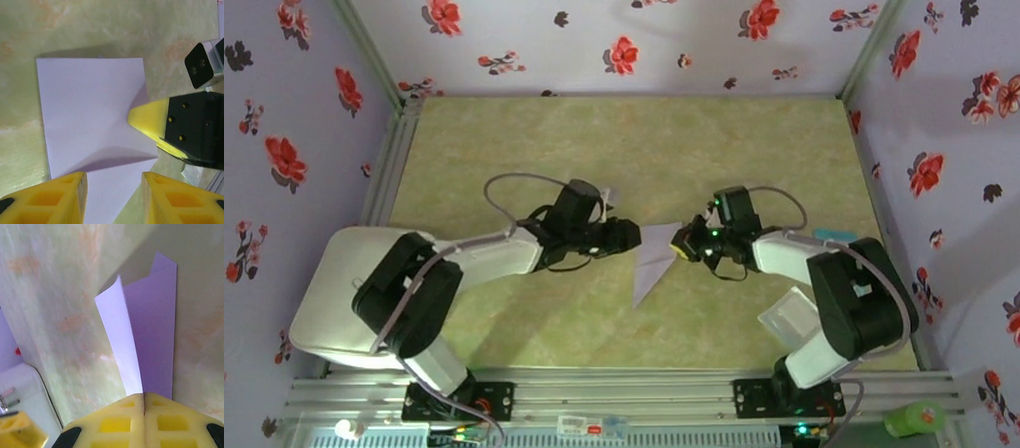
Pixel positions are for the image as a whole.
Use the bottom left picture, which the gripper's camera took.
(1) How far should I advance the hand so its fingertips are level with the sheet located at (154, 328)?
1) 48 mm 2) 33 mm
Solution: 1)
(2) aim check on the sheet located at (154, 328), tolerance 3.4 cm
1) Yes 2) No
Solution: 1)
